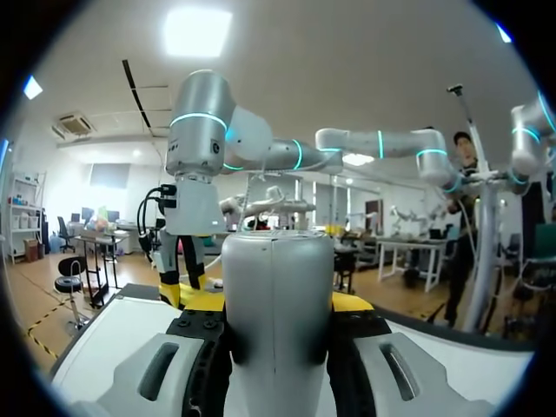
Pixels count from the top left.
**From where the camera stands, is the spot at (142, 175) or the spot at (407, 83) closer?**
The spot at (407, 83)

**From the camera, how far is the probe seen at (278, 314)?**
0.2 feet

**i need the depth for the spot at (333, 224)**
15.7 feet

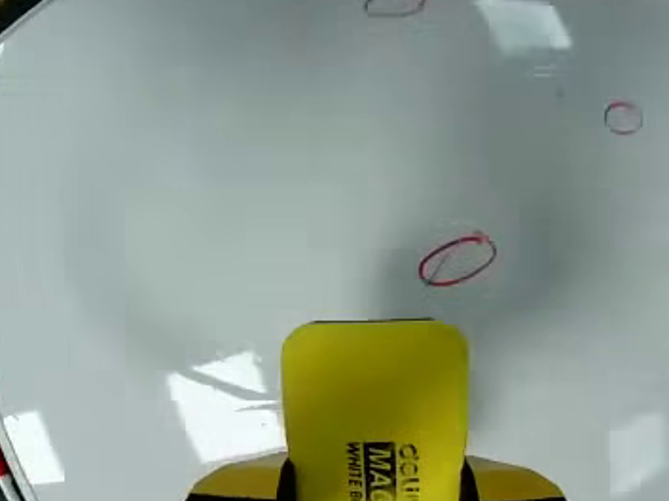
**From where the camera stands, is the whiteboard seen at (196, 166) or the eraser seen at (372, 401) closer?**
The eraser

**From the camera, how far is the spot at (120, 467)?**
0.6 feet

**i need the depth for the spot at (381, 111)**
0.7 feet

